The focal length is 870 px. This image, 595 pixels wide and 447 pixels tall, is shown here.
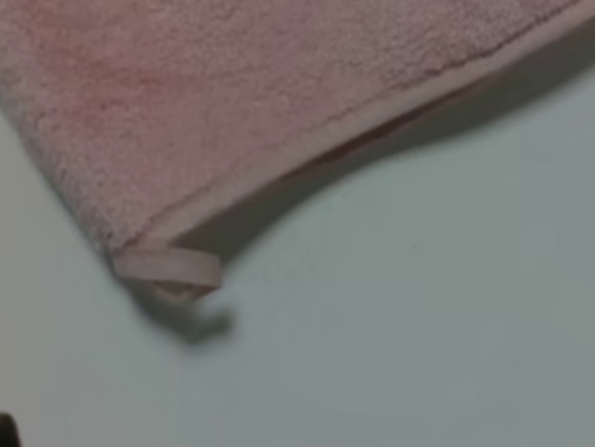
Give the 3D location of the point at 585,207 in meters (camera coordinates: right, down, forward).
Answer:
(0.085, -0.005, 0.255)

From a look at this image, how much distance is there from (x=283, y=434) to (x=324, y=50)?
10.6 centimetres

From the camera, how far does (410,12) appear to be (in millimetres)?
226

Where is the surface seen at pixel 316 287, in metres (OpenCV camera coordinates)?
(0.005, 0.018, 0.244)

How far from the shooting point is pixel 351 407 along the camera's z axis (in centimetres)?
24.5

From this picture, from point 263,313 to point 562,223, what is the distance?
0.302 feet

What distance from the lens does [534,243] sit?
0.828ft

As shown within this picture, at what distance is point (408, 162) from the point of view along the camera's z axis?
247mm

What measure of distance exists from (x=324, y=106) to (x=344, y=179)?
2.5 cm

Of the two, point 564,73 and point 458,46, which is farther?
point 564,73

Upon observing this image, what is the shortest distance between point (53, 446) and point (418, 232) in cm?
11.5

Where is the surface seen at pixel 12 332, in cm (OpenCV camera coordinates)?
(-7.5, 2.9, 23.4)

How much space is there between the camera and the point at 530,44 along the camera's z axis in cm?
22.6

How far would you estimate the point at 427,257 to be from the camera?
0.248m

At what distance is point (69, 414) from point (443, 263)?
0.111m

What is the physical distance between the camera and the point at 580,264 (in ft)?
0.835

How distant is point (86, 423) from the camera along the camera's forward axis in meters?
0.236

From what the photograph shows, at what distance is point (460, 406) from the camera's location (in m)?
0.249

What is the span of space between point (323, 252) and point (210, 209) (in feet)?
0.138
